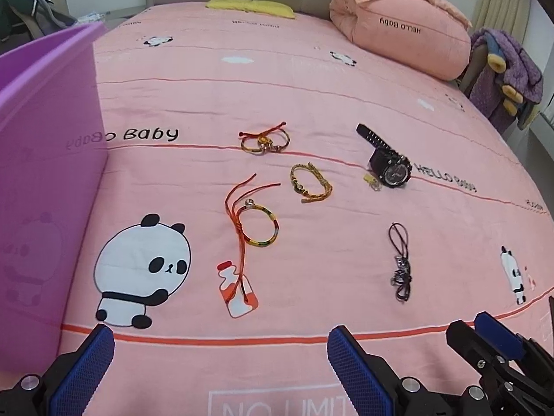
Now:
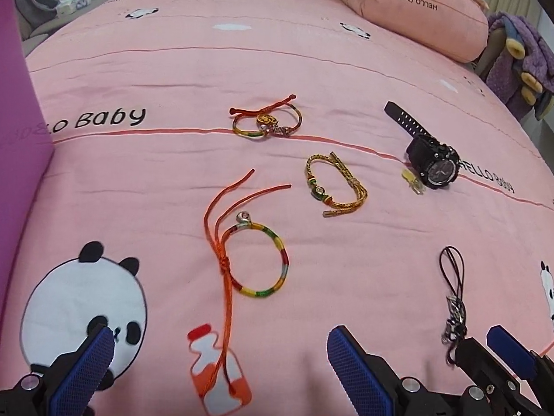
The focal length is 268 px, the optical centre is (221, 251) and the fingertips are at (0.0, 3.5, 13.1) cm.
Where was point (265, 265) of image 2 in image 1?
[264, 229]
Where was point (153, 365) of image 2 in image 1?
[194, 286]
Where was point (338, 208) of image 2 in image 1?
[311, 197]
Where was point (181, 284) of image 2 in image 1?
[212, 238]
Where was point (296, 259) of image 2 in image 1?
[283, 226]
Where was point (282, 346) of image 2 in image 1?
[275, 274]
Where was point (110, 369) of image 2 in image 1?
[165, 288]
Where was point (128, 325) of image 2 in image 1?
[178, 262]
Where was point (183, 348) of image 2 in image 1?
[214, 275]
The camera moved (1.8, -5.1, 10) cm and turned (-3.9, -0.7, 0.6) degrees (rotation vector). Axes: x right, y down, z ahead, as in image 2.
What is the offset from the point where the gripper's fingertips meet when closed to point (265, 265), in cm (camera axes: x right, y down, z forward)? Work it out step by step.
Same point in image 1: (264, 229)
Lens distortion: small
With the camera's turn undone = (264, 229) rotated by (3.9, 0.7, -0.6) degrees = (267, 210)
Shift in y = 210 − 265 = -55 px
Pixels from centre = 210 − 251 = -41 px
Depth = (focal length × move down − pixels from centre × move ahead) / shift = (268 × (-5.1) − (-41) × 10) / (-55) = (-1366.8 − (-410)) / (-55) = -956.8 / (-55) = 17.4 cm
Right of the camera = (x − centre x) × depth / focal length = (265 − 221) × 17.4 / 268 = 2.9 cm
Down from the camera = (y − centre y) × depth / focal length = (265 − 251) × 17.4 / 268 = 0.9 cm
Offset = (right, down, depth) − fingertips = (2.9, 0.9, 17.4) − (0.0, 3.5, 13.1) = (2.9, -2.6, 4.3) cm
Between the fingers? no
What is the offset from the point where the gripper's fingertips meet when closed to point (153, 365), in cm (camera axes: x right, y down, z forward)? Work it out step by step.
Same point in image 1: (194, 286)
Lens distortion: too large to triangulate
Depth ≈ 14.0 cm
Right of the camera ≈ -3.9 cm
Down from the camera ≈ 6.5 cm
Offset = (right, down, depth) − fingertips = (-3.9, 6.5, 14.0) − (0.0, 3.5, 13.1) = (-3.9, 3.0, 0.9) cm
Between the fingers? no
